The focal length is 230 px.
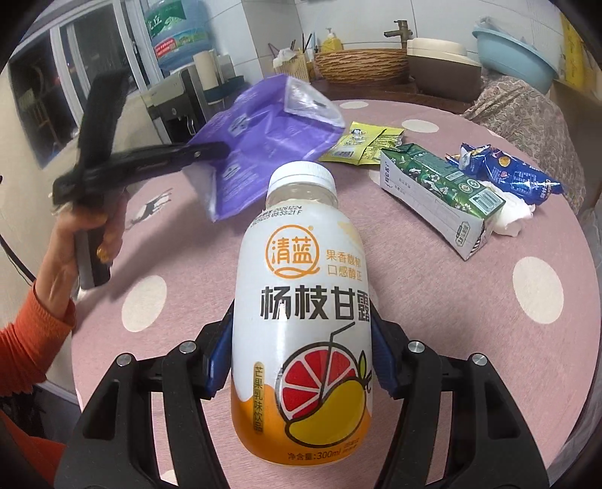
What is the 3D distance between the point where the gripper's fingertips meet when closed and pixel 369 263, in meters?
0.073

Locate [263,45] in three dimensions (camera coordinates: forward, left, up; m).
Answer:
(0.712, 0.168, 0.848)

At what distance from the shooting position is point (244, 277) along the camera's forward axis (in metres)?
0.091

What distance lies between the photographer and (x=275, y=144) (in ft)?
0.681

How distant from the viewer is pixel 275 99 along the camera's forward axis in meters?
0.200

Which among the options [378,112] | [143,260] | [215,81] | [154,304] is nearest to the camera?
[154,304]

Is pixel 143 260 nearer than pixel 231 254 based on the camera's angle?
No

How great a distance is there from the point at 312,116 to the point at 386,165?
0.270 feet

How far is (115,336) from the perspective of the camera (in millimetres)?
168

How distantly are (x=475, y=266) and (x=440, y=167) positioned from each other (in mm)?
87

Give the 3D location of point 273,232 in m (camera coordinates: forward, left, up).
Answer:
(0.090, 0.011, 0.004)

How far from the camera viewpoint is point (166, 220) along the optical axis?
0.944 feet

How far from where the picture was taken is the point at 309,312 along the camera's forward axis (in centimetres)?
7.6

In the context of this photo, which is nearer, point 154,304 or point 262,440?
point 262,440

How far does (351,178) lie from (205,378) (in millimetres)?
248

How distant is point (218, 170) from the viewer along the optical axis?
0.220m

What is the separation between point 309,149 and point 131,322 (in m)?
0.244

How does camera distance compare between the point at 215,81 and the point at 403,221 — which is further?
the point at 215,81

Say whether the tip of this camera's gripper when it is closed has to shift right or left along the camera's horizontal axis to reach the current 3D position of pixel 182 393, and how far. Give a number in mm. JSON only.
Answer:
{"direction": "left", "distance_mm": 36}

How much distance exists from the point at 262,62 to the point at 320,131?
0.893 m

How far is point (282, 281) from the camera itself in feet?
0.266

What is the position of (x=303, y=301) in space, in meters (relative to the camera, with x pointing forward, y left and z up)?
(0.077, 0.000, -0.020)

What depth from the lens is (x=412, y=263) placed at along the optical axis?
0.168 meters

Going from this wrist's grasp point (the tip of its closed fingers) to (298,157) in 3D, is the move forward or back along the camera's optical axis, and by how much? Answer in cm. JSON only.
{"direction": "forward", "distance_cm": 6.8}

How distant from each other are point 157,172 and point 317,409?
0.607 ft

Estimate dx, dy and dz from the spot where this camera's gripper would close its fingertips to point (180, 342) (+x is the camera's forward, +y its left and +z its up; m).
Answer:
(0.029, 0.101, -0.045)

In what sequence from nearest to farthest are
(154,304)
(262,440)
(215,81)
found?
(262,440)
(154,304)
(215,81)
